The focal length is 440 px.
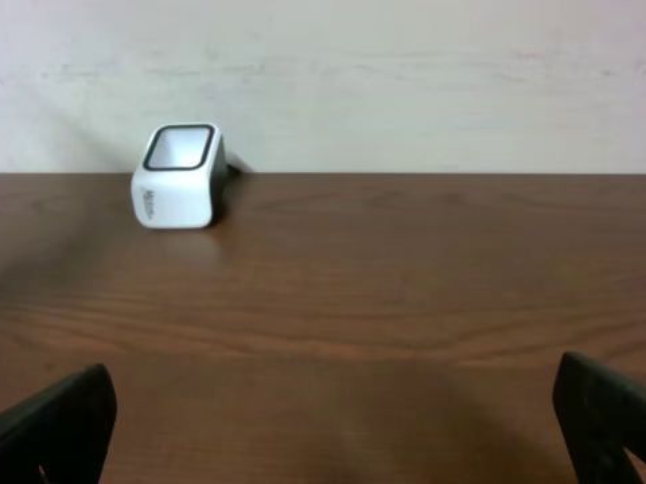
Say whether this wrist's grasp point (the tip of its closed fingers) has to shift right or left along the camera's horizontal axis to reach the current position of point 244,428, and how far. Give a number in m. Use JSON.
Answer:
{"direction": "left", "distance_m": 0.050}

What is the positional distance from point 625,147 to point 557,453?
464 mm

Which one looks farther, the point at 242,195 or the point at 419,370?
the point at 242,195

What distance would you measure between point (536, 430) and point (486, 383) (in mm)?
41

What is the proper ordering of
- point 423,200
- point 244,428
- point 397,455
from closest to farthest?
1. point 397,455
2. point 244,428
3. point 423,200

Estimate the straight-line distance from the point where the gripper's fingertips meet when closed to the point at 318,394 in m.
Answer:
0.208

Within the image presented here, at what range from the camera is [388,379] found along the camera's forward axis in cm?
30.0

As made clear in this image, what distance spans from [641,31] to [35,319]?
2.250 ft

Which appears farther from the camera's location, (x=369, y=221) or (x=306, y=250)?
(x=369, y=221)

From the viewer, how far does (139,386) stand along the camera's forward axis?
1.001 ft

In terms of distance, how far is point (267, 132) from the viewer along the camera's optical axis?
58.9 cm

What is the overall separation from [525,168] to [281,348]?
0.430m

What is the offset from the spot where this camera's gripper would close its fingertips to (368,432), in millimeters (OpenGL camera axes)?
(27, -82, -172)

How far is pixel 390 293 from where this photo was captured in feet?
1.242

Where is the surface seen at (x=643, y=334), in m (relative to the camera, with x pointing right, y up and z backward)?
(0.242, -0.069, -0.324)

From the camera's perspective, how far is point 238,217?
0.510 m

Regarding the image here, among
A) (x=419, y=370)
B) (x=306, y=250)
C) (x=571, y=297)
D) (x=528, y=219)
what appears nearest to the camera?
(x=419, y=370)

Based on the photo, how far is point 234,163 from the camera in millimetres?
618

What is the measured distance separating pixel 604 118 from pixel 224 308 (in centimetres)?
51.0

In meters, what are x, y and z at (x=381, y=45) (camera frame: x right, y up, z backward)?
(0.070, 0.235, -0.518)

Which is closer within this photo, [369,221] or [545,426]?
[545,426]

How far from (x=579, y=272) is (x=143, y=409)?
1.233 ft

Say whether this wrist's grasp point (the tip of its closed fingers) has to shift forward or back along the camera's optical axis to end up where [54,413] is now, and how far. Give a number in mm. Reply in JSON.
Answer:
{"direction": "back", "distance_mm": 21}

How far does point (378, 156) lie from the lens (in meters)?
0.592

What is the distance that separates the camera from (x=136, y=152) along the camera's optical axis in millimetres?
625

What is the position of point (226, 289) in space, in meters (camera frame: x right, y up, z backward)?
(-0.087, -0.043, -0.395)

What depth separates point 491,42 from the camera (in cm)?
50.5
